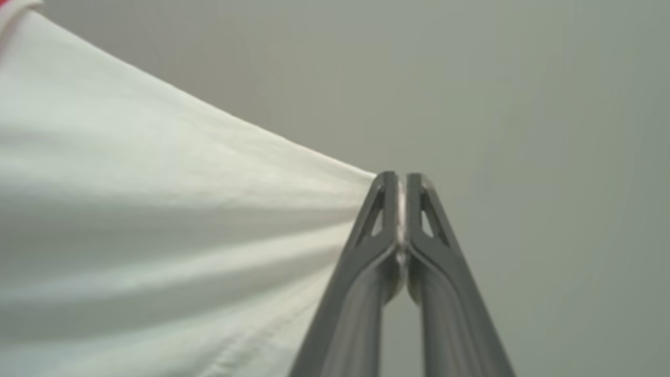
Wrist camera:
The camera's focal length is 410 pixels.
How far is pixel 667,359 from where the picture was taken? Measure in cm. approx. 28.9 cm
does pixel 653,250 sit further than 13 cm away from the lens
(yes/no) yes
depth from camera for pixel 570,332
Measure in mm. approx. 295 mm
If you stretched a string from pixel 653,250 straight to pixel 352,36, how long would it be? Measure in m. approx. 0.309 m
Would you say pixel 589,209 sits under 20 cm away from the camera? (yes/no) no
